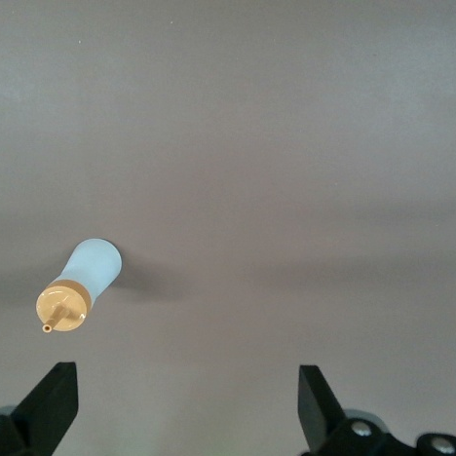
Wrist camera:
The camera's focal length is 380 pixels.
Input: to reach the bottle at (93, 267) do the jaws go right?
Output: No
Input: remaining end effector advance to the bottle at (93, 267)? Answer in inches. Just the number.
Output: 11.6
